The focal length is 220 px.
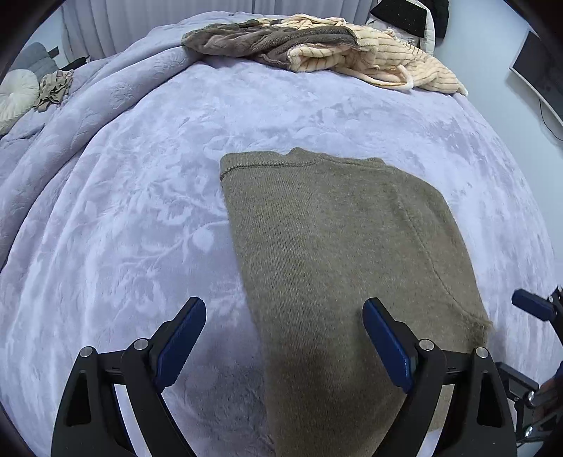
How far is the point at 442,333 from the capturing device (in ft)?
0.419

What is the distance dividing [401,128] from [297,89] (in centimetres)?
17.5

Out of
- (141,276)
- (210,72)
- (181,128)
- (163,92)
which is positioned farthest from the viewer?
(210,72)

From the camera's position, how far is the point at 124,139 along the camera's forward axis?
22.6cm

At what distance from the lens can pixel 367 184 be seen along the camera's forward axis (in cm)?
19.2

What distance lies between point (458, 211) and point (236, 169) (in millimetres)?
286

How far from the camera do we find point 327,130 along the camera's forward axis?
25.1 cm

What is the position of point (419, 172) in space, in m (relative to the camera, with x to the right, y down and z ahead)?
(0.182, -0.091, 0.241)

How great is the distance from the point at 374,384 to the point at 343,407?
0.024 metres

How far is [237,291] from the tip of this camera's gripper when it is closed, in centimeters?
5.9

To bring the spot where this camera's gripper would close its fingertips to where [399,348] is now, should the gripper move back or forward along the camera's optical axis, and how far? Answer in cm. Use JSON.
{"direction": "back", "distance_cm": 6.0}

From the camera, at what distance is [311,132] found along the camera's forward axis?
249mm

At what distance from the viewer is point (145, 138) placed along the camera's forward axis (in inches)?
9.03

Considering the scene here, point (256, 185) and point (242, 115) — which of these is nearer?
point (256, 185)

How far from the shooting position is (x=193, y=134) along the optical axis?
23.0cm

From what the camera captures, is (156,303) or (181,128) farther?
(181,128)

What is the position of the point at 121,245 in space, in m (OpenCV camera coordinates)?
(-0.165, 0.005, 0.177)

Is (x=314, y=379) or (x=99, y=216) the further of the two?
(x=99, y=216)

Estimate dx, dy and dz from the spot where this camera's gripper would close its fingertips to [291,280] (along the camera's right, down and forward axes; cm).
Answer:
(0.5, -0.9, 0.6)

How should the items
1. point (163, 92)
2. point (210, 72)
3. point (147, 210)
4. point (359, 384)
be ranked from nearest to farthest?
point (359, 384) < point (147, 210) < point (163, 92) < point (210, 72)

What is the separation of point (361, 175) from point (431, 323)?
148mm

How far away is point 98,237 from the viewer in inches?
6.95

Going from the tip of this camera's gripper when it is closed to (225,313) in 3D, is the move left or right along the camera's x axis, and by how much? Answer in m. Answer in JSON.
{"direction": "left", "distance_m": 0.047}

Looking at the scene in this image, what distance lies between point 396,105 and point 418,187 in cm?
20.6

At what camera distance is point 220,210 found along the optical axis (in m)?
0.201

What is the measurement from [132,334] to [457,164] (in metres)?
0.491

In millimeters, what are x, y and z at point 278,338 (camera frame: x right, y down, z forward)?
(-3, 58, 119)
